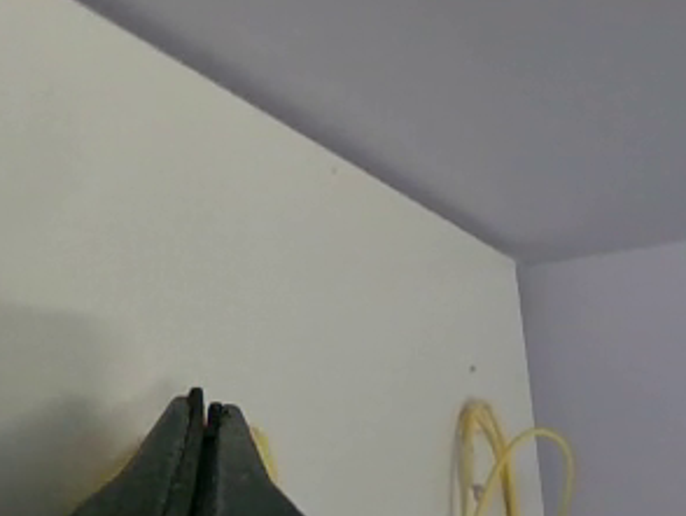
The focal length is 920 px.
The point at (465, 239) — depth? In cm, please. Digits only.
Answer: 46.5
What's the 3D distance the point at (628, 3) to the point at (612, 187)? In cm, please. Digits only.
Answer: 21.6
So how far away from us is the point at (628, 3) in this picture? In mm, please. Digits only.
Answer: 227
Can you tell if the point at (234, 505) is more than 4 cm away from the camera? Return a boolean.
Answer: true
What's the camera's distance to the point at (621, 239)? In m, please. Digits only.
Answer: 0.587
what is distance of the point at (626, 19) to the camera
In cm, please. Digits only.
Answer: 23.7
